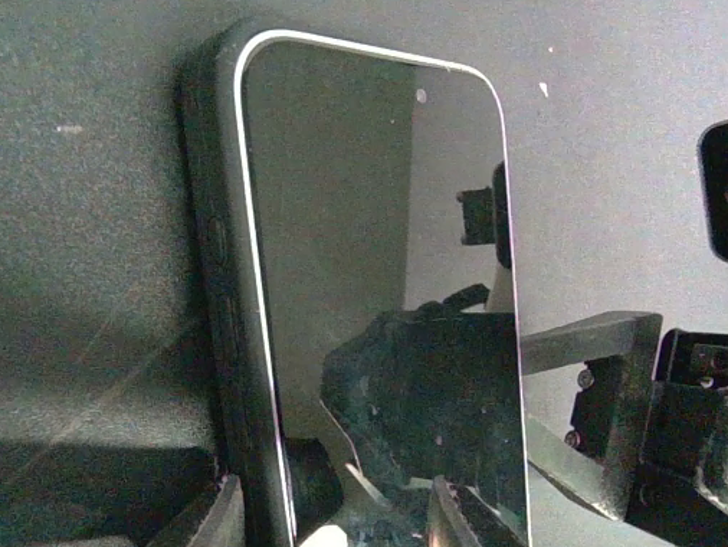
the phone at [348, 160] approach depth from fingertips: 1.1 inches
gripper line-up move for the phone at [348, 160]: Right: 0.1 inches; up: 2.1 inches
